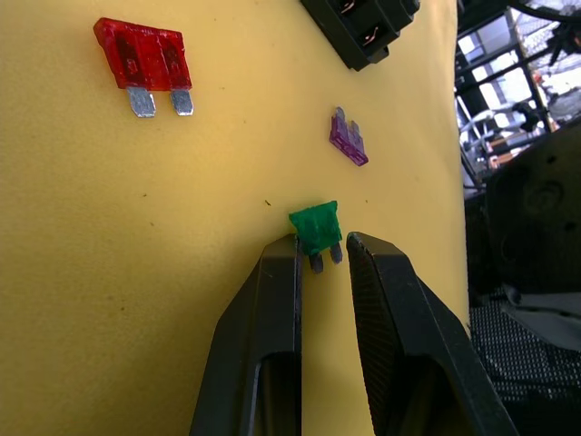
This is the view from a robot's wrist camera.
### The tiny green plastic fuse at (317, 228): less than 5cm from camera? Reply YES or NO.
NO

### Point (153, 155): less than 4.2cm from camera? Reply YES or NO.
NO

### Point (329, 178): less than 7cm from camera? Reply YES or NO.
NO

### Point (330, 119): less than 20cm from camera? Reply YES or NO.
YES

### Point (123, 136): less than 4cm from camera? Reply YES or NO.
NO

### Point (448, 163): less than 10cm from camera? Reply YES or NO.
NO

